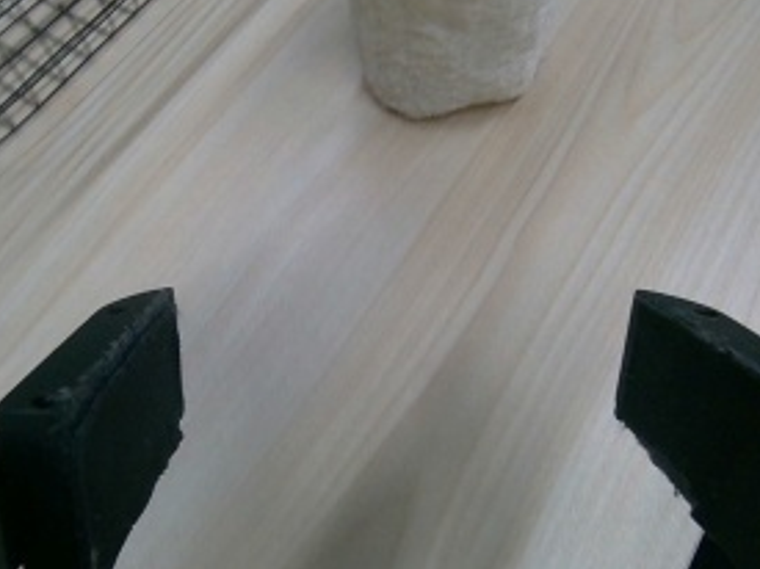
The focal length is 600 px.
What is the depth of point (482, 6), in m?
0.155
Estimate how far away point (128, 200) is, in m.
0.200
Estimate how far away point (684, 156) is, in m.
0.194
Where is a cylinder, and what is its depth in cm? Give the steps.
Location: (449, 26)
Opposite edges: (357, 37), (540, 37)
Size in the image = 540 - 357 = 183 px
Real size ≈ 5.4 cm
Depth = focal length × real size / size in the image = 600 × 5.4 / 183 = 17.7 cm
